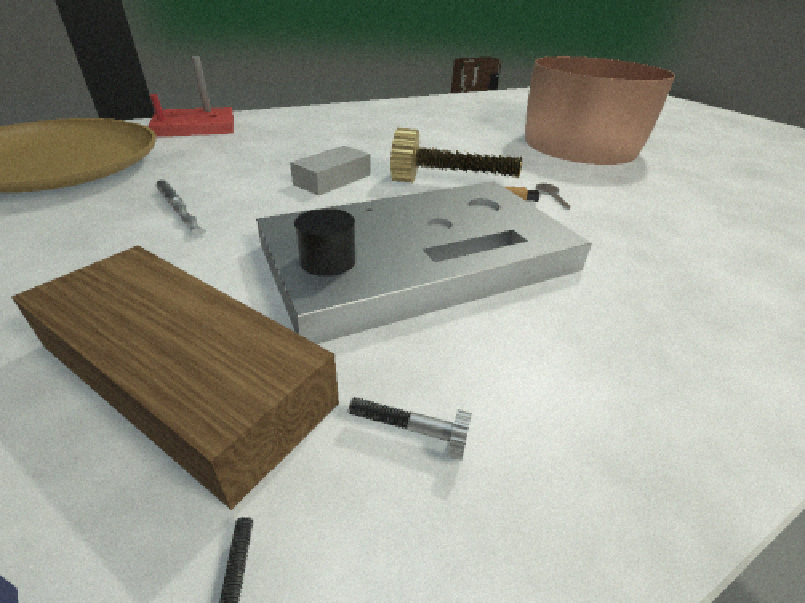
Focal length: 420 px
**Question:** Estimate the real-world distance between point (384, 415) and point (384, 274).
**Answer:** 90mm

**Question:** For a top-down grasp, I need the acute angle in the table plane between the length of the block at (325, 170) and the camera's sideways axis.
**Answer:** 51 degrees

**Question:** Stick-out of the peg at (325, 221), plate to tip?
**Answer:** 26mm

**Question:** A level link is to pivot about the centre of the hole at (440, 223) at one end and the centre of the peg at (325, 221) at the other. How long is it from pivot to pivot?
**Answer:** 87mm

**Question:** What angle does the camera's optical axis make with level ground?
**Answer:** 38 degrees

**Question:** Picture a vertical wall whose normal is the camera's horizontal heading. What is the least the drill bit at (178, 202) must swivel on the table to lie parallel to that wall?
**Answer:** 52 degrees

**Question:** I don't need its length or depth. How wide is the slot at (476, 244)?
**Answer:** 17mm

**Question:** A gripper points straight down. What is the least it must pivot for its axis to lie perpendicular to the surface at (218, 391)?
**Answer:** 0 degrees

